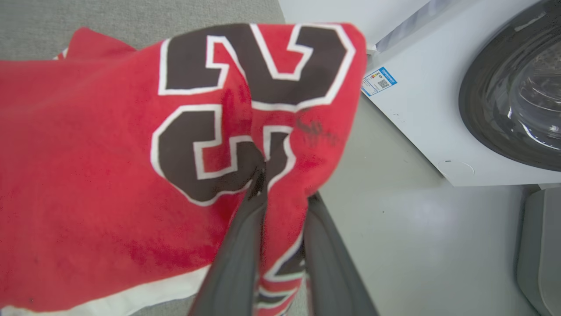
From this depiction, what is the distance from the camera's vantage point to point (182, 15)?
0.650ft

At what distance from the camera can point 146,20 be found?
0.591 ft

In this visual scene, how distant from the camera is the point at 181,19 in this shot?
196 millimetres

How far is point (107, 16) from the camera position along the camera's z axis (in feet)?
0.544

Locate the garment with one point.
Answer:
(87, 175)

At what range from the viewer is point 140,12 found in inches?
7.07

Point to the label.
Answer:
[378,80]

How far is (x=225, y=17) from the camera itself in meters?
0.222

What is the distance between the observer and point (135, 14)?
0.581 feet

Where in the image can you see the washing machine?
(420,140)
